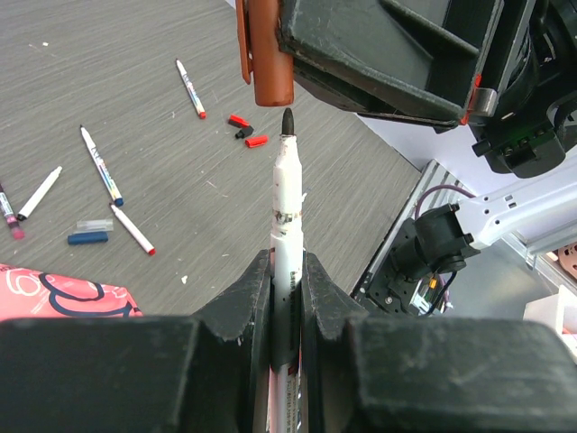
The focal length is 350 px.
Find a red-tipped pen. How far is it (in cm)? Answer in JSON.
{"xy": [190, 87], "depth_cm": 59.5}
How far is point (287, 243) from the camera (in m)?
0.103
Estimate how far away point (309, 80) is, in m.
0.120
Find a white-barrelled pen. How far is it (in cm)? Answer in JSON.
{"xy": [286, 193], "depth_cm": 9.8}
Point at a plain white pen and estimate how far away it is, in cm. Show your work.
Pixel: (39, 191)
Edges: (21, 217), (62, 167)
Apparent span = √((62 - 21)² + (217 - 167)²) = 65 px
Physical span ≈ 8.0 cm
Depth = focal length · physical span / apparent span = 350 · 8.0 / 65 = 43.1 cm
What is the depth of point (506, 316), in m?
0.651
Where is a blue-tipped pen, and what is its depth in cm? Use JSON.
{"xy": [102, 164], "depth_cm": 46.7}
